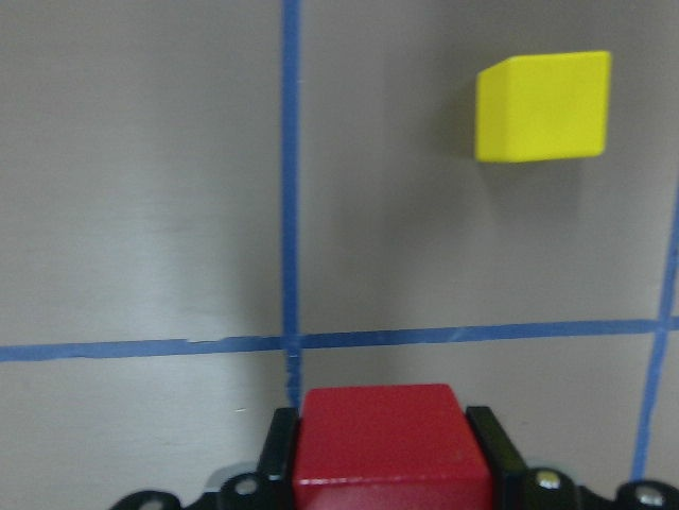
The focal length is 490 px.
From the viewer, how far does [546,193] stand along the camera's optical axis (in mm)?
299

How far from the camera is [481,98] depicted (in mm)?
275

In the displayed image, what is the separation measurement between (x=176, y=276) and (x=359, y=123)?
0.139 metres

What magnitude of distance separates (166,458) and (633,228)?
0.329 meters

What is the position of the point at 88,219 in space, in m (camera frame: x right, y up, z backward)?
(-0.145, 0.021, -0.281)

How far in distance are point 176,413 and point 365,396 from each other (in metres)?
0.202

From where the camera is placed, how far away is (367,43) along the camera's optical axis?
27.3 cm

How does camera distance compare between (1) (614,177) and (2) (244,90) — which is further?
(1) (614,177)

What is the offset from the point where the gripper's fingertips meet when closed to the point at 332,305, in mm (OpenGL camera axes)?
(-18, 28, -142)

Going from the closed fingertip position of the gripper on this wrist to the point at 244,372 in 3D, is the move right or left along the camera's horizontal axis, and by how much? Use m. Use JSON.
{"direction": "left", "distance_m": 0.073}

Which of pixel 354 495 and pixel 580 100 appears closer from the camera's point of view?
pixel 354 495

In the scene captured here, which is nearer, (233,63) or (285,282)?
(233,63)

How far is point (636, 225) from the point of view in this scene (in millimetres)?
307

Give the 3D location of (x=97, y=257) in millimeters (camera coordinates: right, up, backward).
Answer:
(-142, 0, -285)

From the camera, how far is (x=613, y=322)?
1.047 ft

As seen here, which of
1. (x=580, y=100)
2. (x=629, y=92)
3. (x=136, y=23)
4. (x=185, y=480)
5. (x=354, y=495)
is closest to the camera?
(x=354, y=495)

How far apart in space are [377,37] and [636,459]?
32.9 cm

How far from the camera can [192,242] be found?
0.288 metres

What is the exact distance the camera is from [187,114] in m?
0.274

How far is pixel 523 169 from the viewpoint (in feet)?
0.966

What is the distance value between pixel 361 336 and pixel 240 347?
75mm

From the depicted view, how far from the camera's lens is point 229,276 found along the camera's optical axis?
0.963 ft

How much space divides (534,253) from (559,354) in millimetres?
71

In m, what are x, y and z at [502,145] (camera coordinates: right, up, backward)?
(0.081, 0.057, -0.250)

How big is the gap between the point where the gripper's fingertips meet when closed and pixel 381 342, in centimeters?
15.0

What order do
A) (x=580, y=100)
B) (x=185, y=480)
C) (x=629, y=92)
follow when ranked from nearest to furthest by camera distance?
1. (x=580, y=100)
2. (x=629, y=92)
3. (x=185, y=480)

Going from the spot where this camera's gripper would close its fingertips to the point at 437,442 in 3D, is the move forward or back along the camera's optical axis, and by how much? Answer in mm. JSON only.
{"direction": "back", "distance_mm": 35}
